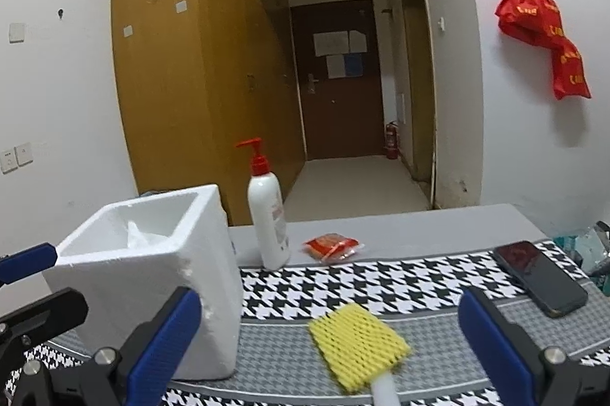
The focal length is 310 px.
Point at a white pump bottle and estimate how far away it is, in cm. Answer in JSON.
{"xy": [268, 215], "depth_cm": 43.8}
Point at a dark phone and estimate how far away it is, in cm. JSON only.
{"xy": [540, 278], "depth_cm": 33.8}
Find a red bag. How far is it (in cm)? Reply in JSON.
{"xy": [549, 36], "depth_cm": 92.7}
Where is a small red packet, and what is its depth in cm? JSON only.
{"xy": [331, 248], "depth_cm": 47.0}
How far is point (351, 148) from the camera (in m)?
3.995
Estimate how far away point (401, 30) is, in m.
2.686
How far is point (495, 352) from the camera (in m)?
0.077
